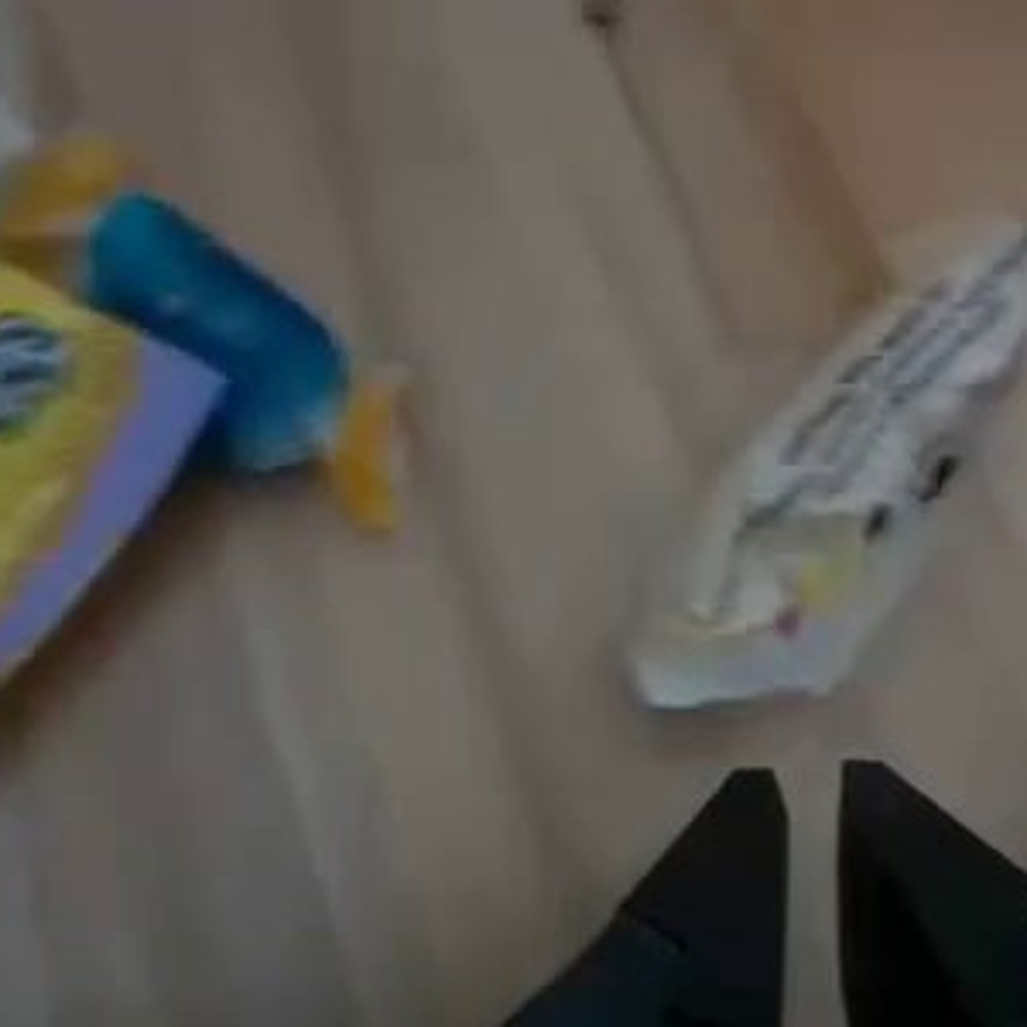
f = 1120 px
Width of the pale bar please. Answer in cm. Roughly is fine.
2

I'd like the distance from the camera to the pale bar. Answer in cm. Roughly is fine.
13

